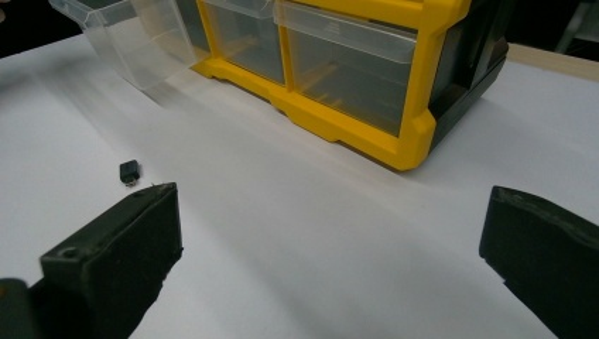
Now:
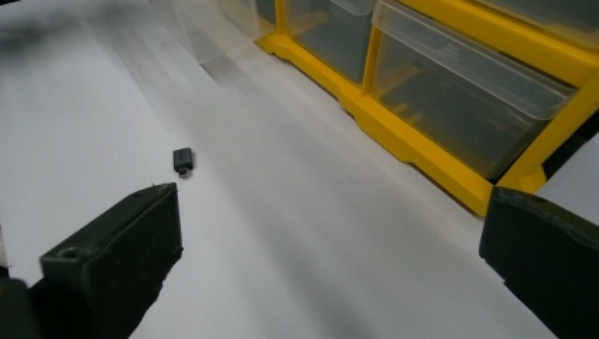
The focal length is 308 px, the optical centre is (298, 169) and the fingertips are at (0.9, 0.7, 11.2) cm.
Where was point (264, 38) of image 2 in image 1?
[201, 63]
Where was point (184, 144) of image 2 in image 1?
[131, 158]
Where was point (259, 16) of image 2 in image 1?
[193, 46]
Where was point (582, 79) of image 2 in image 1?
[416, 22]
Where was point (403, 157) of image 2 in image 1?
[331, 137]
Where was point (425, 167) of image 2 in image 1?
[350, 140]
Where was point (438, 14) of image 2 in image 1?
[321, 3]
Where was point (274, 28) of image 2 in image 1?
[209, 54]
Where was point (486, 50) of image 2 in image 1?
[359, 21]
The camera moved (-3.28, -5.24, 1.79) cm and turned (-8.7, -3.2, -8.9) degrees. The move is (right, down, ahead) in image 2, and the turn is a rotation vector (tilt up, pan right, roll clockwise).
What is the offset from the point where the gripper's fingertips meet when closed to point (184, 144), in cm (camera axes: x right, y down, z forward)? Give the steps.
In image 1: (131, 158)
Lens distortion: small
Corrected for the turn = (131, 158) rotated by (8.7, 3.2, 8.9) degrees = (156, 87)
Disparity in y = 87 - 144 = -57 px
Pixels from centre = 87 - 169 = -82 px
Depth = (focal length * move down - pixels from centre * move ahead) / disparity = (308 * (-5.24) - (-82) * 1.79) / (-57) = (-1613.92 - (-146.78)) / (-57) = -1467.14 / (-57) = 25.7 cm
Right of the camera = (x - centre x) * depth / focal length = (184 - 298) * 25.7 / 308 = -9.5 cm
Down from the camera = (y - centre y) * depth / focal length = (144 - 169) * 25.7 / 308 = -2.1 cm
Offset = (right, down, depth) - fingertips = (-9.5, -2.1, 25.7) - (0.9, 0.7, 11.2) = (-10.4, -2.8, 14.5) cm
Would the fingertips close on that exact spot? no
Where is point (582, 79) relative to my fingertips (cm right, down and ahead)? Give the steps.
In image 1: (416, 22)
Lens distortion: small
Corrected for the turn = (416, 22) rotated by (8.7, 3.2, 8.9) degrees = (475, -21)
Disparity in x = 475 - 582 = -107 px
Pixels from centre = 475 - 298 = 177 px
Depth = (focal length * move right - pixels from centre * move ahead) / disparity = (308 * (-3.28) - 177 * 1.79) / (-107) = (-1010.24 - 316.83) / (-107) = -1327.07 / (-107) = 12.4 cm
Right of the camera = (x - centre x) * depth / focal length = (582 - 298) * 12.4 / 308 = 11.4 cm
Down from the camera = (y - centre y) * depth / focal length = (79 - 169) * 12.4 / 308 = -3.6 cm
Offset = (right, down, depth) - fingertips = (11.4, -3.6, 12.4) - (0.9, 0.7, 11.2) = (10.5, -4.3, 1.2) cm
Would the fingertips close on that exact spot? no
